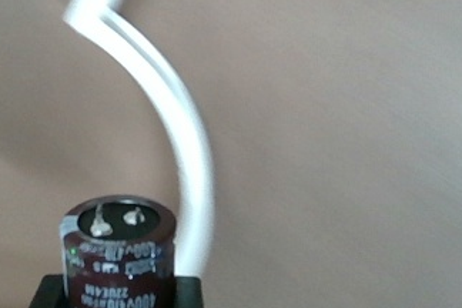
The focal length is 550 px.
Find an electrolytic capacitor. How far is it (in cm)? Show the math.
Pixel: (116, 237)
Opposite edges: (67, 295), (174, 295)
Span in the image = 174 − 67 = 107 px
Real span ≈ 2.8 cm
Distance from the camera = focal length × real span / span in the image = 550 × 2.8 / 107 = 14.4 cm
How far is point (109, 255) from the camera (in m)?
0.134
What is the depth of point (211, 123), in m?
0.223
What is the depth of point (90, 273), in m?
0.136
